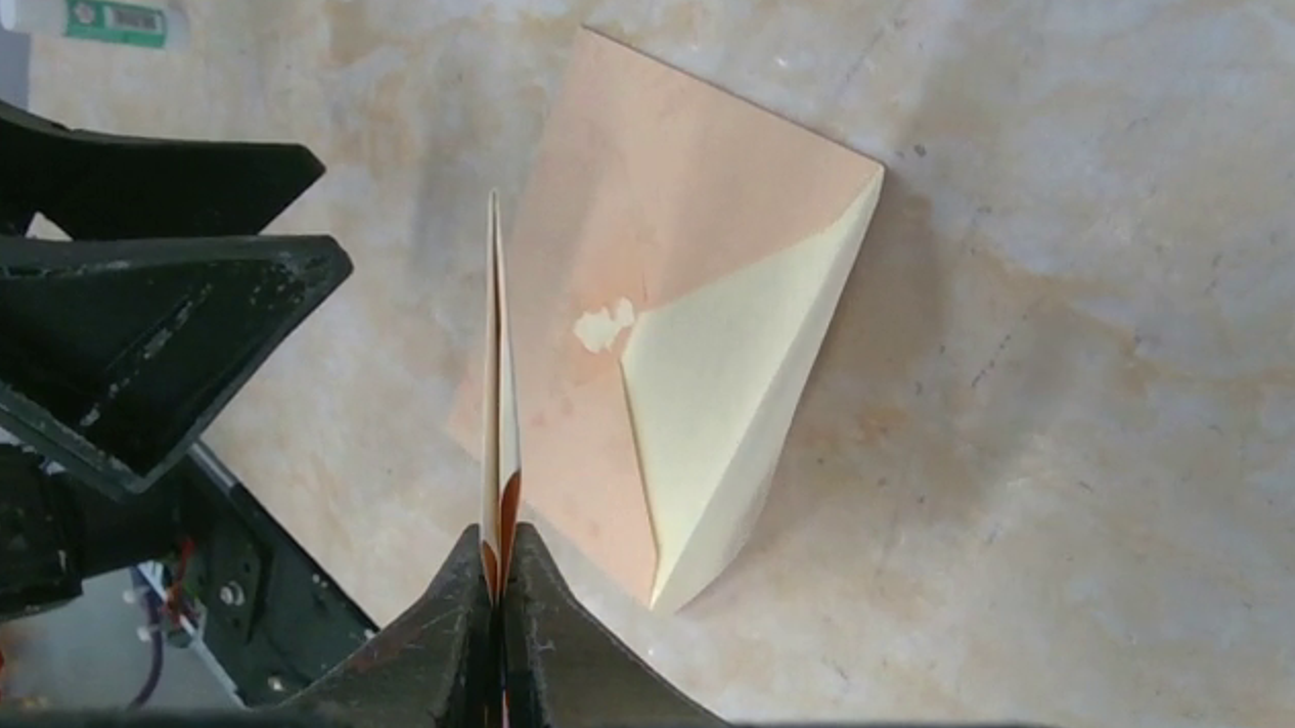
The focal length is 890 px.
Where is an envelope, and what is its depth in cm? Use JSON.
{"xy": [690, 211], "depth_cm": 27.0}
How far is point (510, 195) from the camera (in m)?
0.32
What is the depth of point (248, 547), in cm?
46.8
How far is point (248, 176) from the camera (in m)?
0.29
